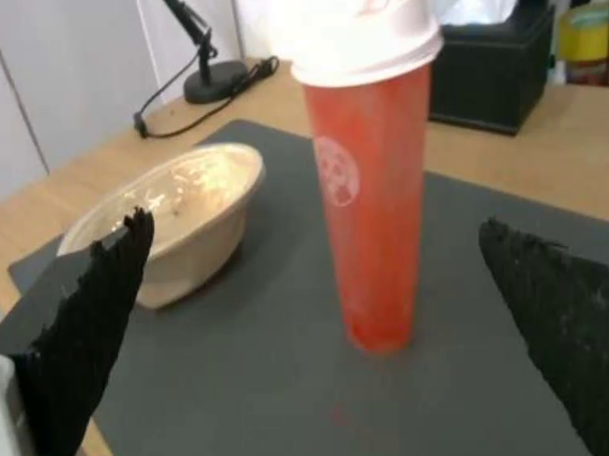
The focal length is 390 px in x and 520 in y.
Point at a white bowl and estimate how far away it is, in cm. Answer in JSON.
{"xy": [198, 193], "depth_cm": 46.7}
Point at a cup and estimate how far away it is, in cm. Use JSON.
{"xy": [362, 70], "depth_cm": 21.5}
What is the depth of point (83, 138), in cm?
111.1
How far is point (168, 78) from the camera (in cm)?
123.7
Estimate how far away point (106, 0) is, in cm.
109.8
